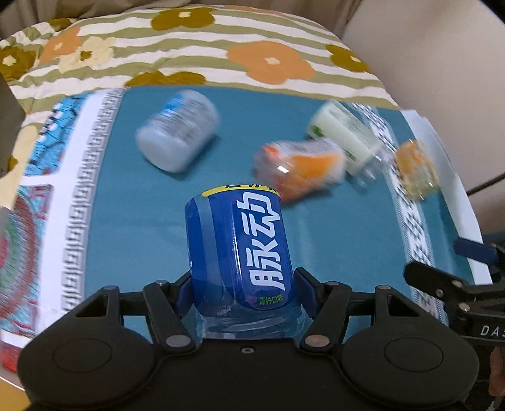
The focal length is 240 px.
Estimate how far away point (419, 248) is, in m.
0.282
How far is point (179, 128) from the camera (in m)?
0.207
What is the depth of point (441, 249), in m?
0.289
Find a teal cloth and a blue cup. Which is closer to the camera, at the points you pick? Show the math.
Teal cloth: pixel (142, 215), depth ≈ 23.0 cm
Blue cup: pixel (240, 247), depth ≈ 11.7 cm
Compare the depths: 11.7 < 23.0
Closer: blue cup
